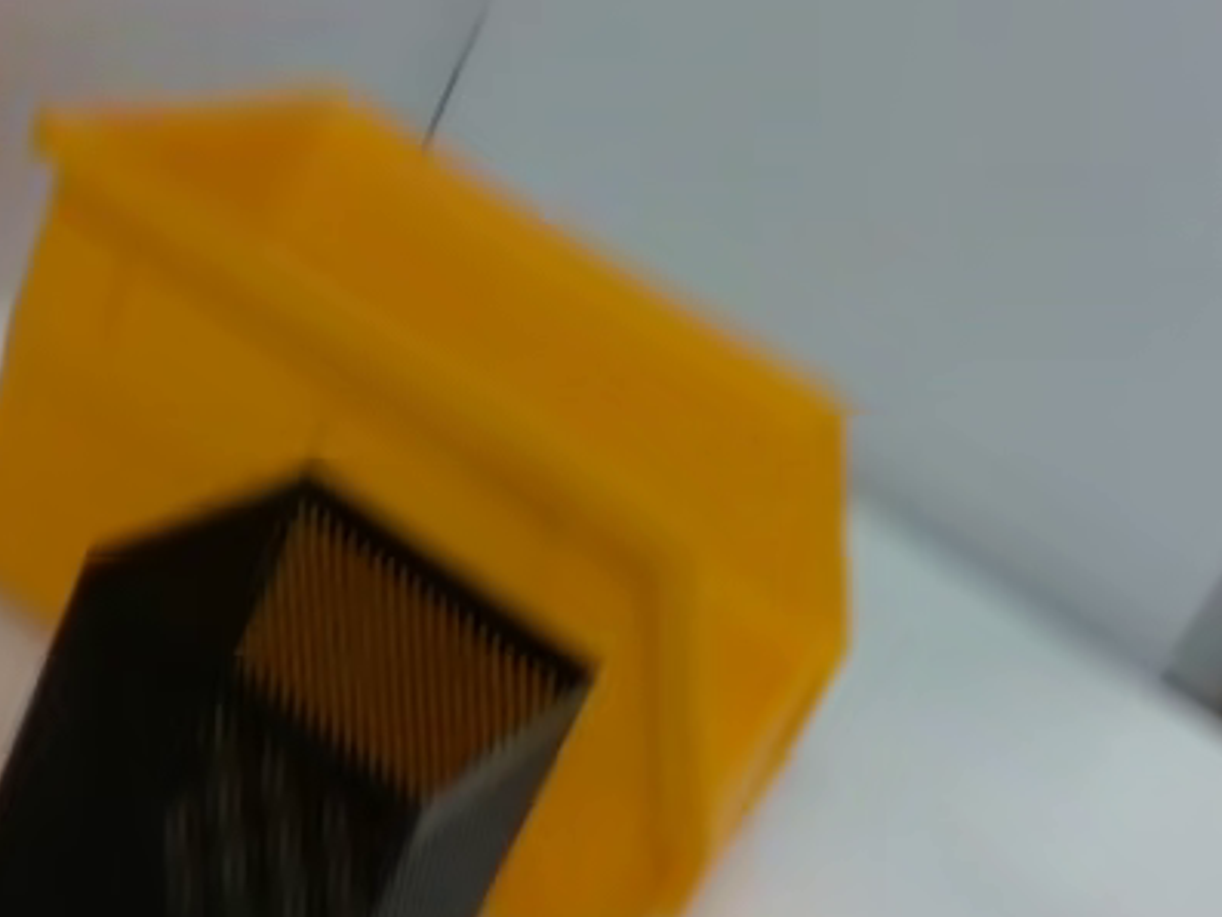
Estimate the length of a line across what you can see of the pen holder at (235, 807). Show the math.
Actual size ≈ 9.2 cm
Opposite edges: (20, 730), (478, 911)
Apparent size = √((478 - 20)² + (911 - 730)²) = 492 px
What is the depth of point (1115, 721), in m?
0.719
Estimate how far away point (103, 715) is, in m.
0.312
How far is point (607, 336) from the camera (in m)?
0.529
